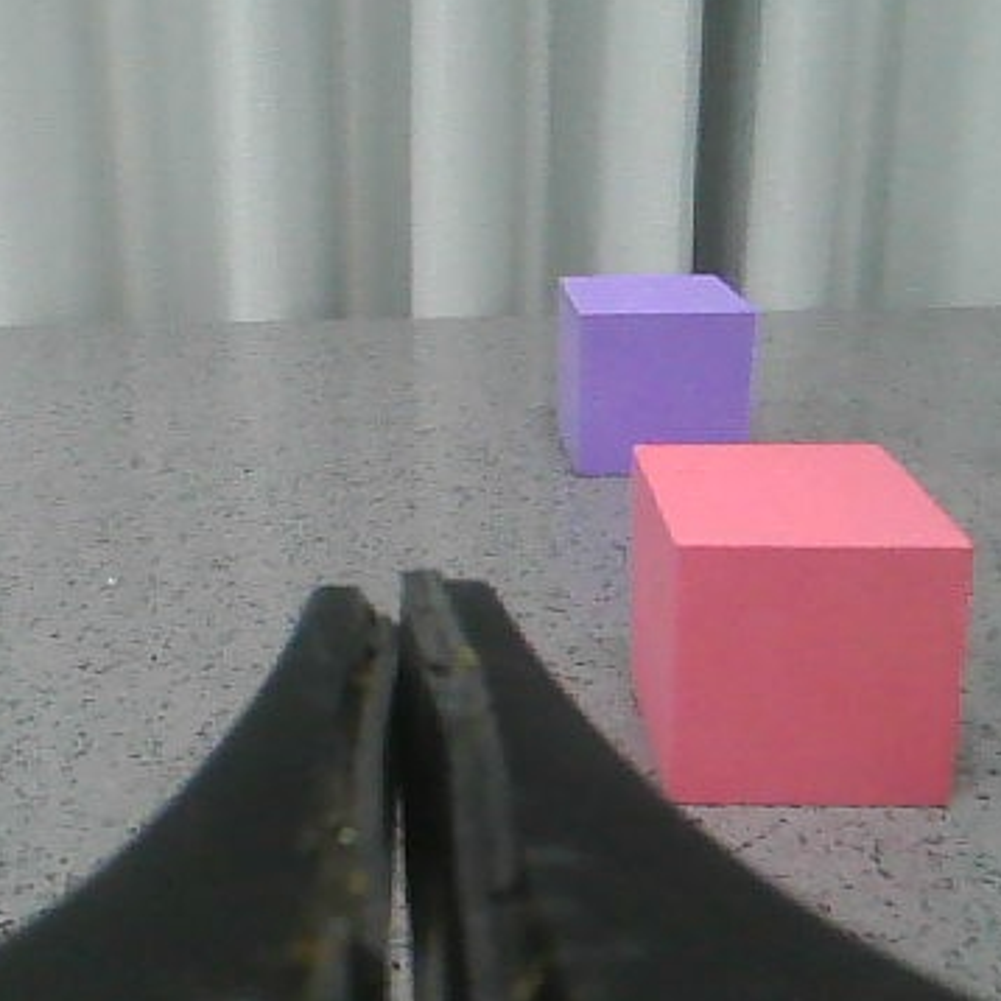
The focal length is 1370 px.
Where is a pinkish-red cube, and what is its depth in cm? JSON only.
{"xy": [798, 566], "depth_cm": 27.9}
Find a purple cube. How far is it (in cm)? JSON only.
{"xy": [655, 348], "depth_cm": 47.5}
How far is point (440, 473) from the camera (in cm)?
49.2
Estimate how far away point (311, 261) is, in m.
0.733
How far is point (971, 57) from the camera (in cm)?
70.9
